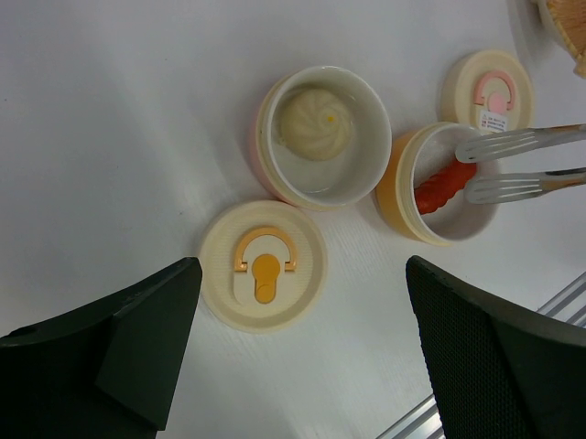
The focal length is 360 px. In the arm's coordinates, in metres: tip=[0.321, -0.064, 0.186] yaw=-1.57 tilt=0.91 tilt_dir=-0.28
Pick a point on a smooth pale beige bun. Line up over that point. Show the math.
Smooth pale beige bun: at (316, 125)
Where the gripper would land: (238, 241)
Offset right in the image ≈ 0.054 m
Offset up in the image ≈ 0.090 m
Image right, in the arm's axes = (cos(yaw), sin(yaw)) = (cos(-1.57), sin(-1.57)) = (0.001, -1.000)
Image up, in the arm's axes = (-sin(yaw), cos(yaw)) = (1.000, 0.001)
Move = offset right × image right + offset up × image up = 0.054 × (0.001, -1.000) + 0.090 × (1.000, 0.001) = (0.090, -0.054) m
New position = tip + move = (0.321, -0.064) + (0.090, -0.054) = (0.411, -0.118) m
Distance to move = √(0.090² + (-0.054)²) = 0.105 m
Lined up before the move (within 0.02 m)? 0.105 ≥ 0.02, so no
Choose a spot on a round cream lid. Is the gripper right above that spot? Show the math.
Round cream lid: at (263, 260)
Where the gripper would land: (238, 241)
Offset right in the image ≈ 0.020 m
Offset up in the image ≈ -0.017 m
Image right, in the arm's axes = (cos(yaw), sin(yaw)) = (cos(-1.57), sin(-1.57)) = (0.001, -1.000)
Image up, in the arm's axes = (-sin(yaw), cos(yaw)) = (1.000, 0.001)
Move = offset right × image right + offset up × image up = 0.020 × (0.001, -1.000) + (-0.017) × (1.000, 0.001) = (-0.017, -0.020) m
New position = tip + move = (0.321, -0.064) + (-0.017, -0.020) = (0.304, -0.084) m
Distance to move = √((-0.017)² + (-0.020)²) = 0.026 m
Lined up (within 0.02 m)? 0.026 ≥ 0.02, so no
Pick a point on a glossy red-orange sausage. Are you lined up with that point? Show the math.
Glossy red-orange sausage: at (432, 196)
Where the gripper would land: (238, 241)
Offset right in the image ≈ 0.172 m
Offset up in the image ≈ 0.038 m
Image right, in the arm's axes = (cos(yaw), sin(yaw)) = (cos(-1.57), sin(-1.57)) = (0.001, -1.000)
Image up, in the arm's axes = (-sin(yaw), cos(yaw)) = (1.000, 0.001)
Move = offset right × image right + offset up × image up = 0.172 × (0.001, -1.000) + 0.038 × (1.000, 0.001) = (0.038, -0.172) m
New position = tip + move = (0.321, -0.064) + (0.038, -0.172) = (0.359, -0.236) m
Distance to move = √(0.038² + (-0.172)²) = 0.176 m
Lined up (within 0.02 m)? 0.176 ≥ 0.02, so no
